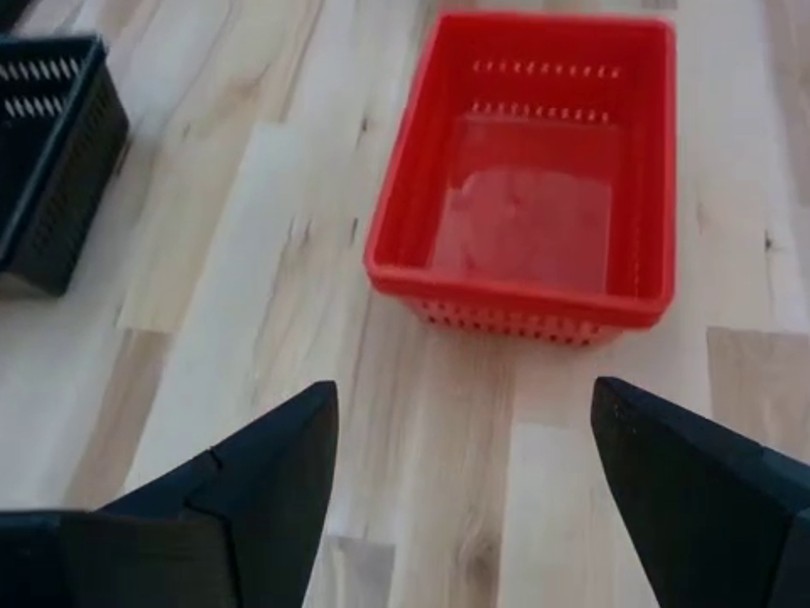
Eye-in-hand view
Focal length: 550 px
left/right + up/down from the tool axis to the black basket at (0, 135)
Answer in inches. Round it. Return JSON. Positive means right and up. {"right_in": -11, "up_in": 2}
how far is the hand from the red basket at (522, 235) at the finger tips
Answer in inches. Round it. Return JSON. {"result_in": 8}
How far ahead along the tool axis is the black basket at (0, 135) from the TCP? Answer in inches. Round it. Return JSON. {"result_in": 11}
